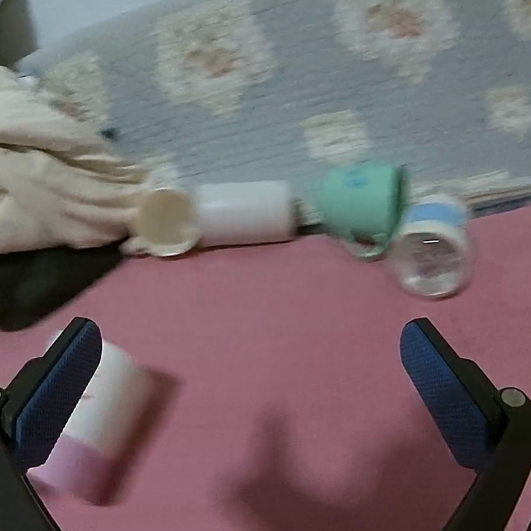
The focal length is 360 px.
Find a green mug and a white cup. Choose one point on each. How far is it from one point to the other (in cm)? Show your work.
Green mug: at (360, 200), depth ≈ 37.2 cm
White cup: at (233, 213), depth ≈ 41.3 cm
Difference across the image ≈ 13.8 cm
Depth difference = 41.3 - 37.2 = 4.1 cm
Total distance = √(difference across the image² + depth difference²) = √(13.8² + 4.1²) = 14.4 cm
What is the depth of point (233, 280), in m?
0.38
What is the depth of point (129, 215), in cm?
43.9
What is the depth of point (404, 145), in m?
0.48
